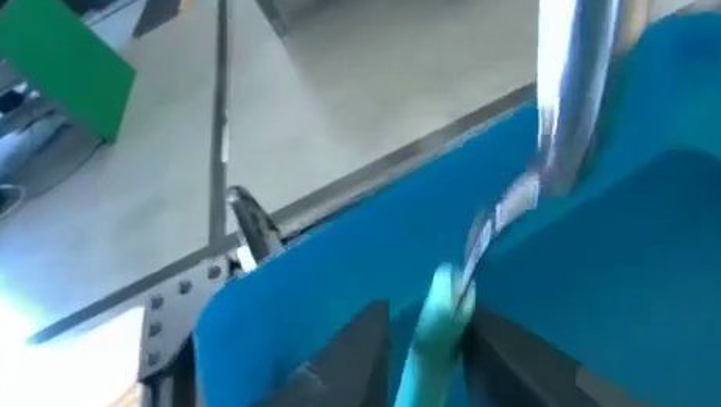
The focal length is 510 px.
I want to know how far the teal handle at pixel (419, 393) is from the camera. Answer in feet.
approx. 0.3 ft
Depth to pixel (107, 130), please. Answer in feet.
approx. 9.3 ft
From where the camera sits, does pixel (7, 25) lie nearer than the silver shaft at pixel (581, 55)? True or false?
false
